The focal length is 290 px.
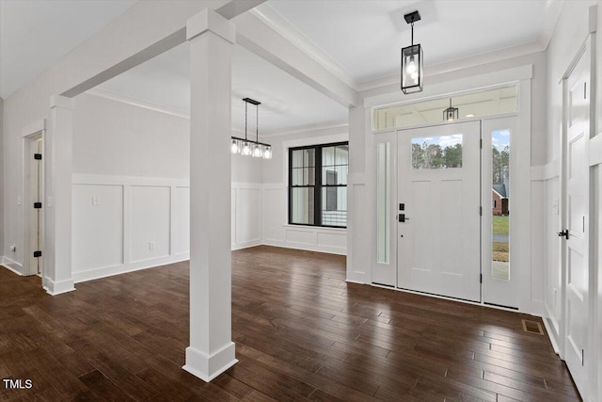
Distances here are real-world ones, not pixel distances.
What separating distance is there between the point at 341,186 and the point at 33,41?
17.1ft

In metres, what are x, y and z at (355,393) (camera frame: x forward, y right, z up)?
(1.76, 0.33, -1.16)

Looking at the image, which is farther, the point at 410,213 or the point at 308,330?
the point at 410,213

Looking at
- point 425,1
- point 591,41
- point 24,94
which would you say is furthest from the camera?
point 24,94

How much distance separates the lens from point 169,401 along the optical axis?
66.0 inches

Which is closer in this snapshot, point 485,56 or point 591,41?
point 591,41

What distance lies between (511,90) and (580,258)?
209 centimetres

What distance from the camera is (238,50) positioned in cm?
308

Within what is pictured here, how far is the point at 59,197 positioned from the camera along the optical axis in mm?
3486

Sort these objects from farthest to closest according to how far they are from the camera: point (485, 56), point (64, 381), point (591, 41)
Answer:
point (485, 56) > point (64, 381) > point (591, 41)

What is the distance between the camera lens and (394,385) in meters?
1.84

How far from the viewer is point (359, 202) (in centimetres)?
405

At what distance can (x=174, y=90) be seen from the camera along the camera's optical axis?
429 cm

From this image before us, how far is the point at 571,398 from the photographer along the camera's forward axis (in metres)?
1.72

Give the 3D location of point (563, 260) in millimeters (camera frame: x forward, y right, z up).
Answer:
(2174, 1958, -441)

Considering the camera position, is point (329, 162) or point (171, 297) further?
point (329, 162)

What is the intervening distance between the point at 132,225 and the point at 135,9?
3296 mm

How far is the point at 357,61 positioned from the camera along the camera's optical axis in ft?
11.1

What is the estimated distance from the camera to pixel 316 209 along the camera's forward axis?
22.0 feet

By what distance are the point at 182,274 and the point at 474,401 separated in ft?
13.0

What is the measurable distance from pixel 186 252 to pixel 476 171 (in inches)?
190

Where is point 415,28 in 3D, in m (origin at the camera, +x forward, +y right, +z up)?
(2.74, 1.07, 1.62)

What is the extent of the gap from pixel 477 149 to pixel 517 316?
177 cm
